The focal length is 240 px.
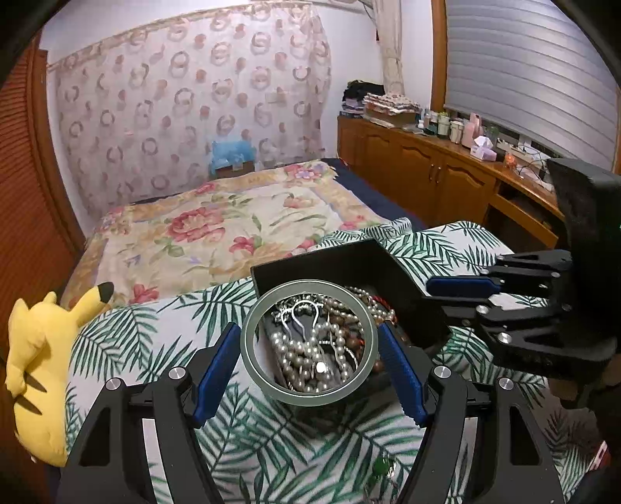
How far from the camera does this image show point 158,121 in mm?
1278

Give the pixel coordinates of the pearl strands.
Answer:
(294, 353)

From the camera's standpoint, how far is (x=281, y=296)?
13.4 cm

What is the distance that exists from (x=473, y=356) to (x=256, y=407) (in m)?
0.213

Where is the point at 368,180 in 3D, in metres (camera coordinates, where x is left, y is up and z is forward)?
(-0.476, 0.690, 1.828)

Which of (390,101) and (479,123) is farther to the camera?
(390,101)

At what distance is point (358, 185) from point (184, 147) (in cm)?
137.6

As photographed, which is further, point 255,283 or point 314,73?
point 314,73

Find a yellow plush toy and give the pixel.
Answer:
(35, 349)

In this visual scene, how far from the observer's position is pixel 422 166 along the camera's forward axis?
4.192 ft

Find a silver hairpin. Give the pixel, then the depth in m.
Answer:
(306,310), 0.232 m

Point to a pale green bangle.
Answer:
(252, 349)

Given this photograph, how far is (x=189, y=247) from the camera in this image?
78.6 centimetres

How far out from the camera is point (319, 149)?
6.465 ft

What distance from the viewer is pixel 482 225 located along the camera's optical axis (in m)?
1.028

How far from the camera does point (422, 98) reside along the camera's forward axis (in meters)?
1.408

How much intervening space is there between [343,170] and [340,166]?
0.051 m

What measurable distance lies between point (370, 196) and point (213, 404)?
3.653 feet

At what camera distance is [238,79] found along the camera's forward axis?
1365 millimetres

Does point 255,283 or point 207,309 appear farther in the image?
point 207,309

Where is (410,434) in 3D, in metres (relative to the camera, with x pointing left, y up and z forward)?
(-0.081, -0.137, 0.144)
